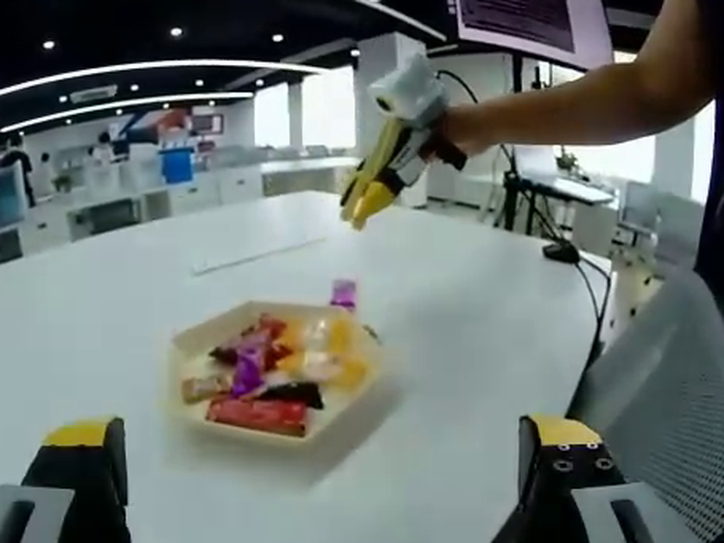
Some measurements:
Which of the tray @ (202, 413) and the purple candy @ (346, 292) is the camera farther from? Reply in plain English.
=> Between the tray @ (202, 413) and the purple candy @ (346, 292), the more distant from the lens is the purple candy.
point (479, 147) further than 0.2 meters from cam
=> Yes.
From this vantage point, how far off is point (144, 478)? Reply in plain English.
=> Along the camera's viewing axis, point (144, 478) is 0.176 meters out.
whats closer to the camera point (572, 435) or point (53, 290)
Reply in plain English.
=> Of point (572, 435) and point (53, 290), the lower depth value goes to point (572, 435).
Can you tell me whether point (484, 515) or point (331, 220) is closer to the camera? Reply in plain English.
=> Of point (484, 515) and point (331, 220), the camera is closer to point (484, 515).
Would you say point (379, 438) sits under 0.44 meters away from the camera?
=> Yes.
